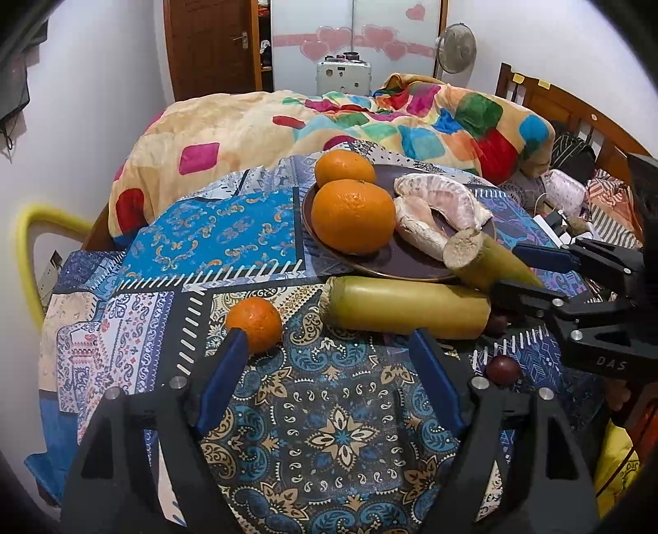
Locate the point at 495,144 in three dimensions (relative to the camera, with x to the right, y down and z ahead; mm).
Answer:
(442, -322, 511)

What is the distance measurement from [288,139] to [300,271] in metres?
0.39

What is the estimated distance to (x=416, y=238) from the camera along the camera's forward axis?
0.20 m

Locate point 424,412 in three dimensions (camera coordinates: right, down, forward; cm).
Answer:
(5.7, 8.9, 12.7)

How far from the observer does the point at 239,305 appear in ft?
0.49

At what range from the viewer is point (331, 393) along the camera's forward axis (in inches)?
5.48

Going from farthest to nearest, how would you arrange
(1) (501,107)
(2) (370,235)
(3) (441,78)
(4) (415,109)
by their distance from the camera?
(3) (441,78), (4) (415,109), (1) (501,107), (2) (370,235)

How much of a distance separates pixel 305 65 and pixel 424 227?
6.470ft

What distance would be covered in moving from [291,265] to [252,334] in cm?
8.1

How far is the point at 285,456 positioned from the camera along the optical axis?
0.363ft

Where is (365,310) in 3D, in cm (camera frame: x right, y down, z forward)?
(2.2, 2.8, 15.1)

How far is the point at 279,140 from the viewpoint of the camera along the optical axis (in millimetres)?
477

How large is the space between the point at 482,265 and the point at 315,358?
0.12 metres

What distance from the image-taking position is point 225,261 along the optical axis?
0.701 feet

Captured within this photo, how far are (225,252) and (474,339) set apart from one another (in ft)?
0.73

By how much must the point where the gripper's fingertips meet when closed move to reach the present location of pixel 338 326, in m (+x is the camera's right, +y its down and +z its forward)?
(0.006, 0.005, 0.030)

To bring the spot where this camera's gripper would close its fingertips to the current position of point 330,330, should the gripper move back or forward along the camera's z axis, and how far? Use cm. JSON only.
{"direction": "forward", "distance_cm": 4.0}

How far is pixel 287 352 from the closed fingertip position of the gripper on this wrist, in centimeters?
4.6

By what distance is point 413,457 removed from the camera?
10.7 centimetres

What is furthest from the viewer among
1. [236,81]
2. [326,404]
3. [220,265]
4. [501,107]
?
[236,81]

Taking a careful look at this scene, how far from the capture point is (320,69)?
1289 mm

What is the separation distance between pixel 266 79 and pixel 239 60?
0.64m

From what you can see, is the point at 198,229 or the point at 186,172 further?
the point at 186,172

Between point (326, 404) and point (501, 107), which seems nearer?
point (326, 404)

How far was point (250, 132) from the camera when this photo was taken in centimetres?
48.3

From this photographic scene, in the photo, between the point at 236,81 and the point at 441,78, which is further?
the point at 236,81

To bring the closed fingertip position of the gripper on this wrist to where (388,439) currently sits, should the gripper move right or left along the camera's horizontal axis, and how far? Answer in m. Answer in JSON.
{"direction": "right", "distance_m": 0.034}
